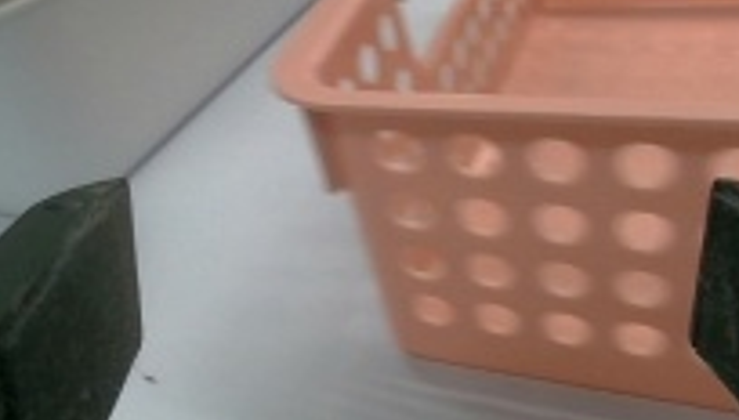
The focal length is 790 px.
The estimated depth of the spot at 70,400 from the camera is 7.8 centimeters.
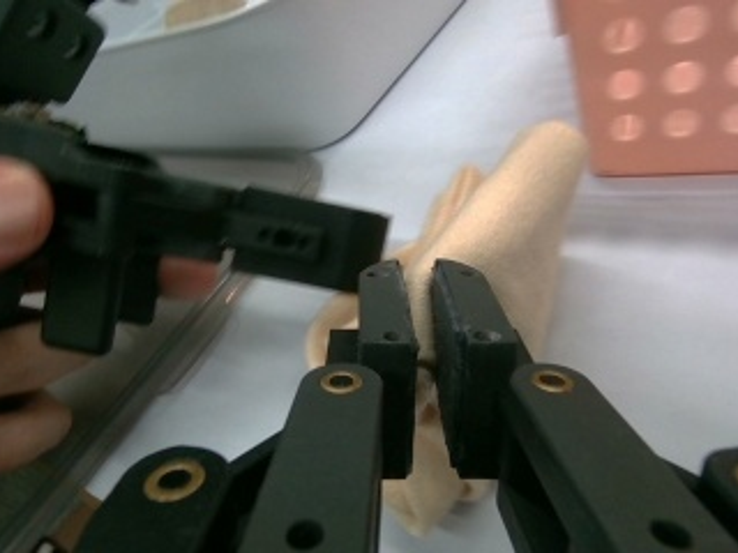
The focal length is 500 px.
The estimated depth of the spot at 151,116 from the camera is 31.8 centimeters.
